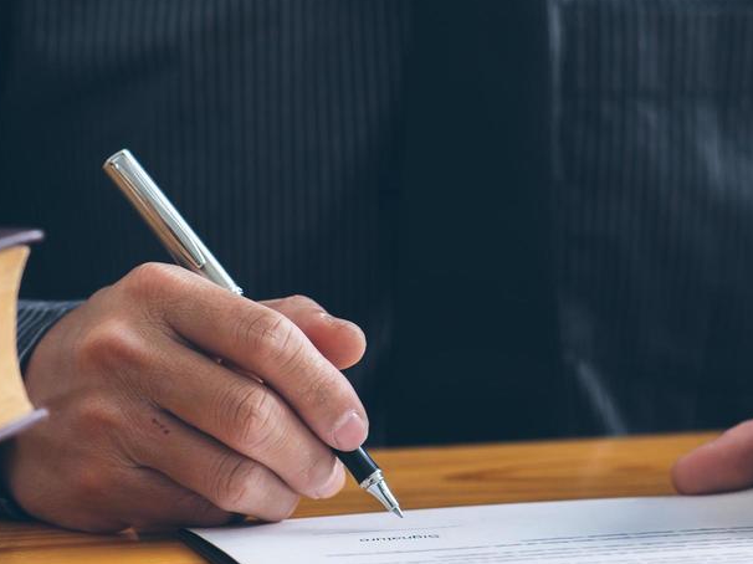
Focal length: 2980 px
What length does the silver pen have?
A: 3.8 in
B: 6.0 in
B
How far off is the silver pen from whoever took this picture?
A: 39.5 in
B: 26.5 in
A
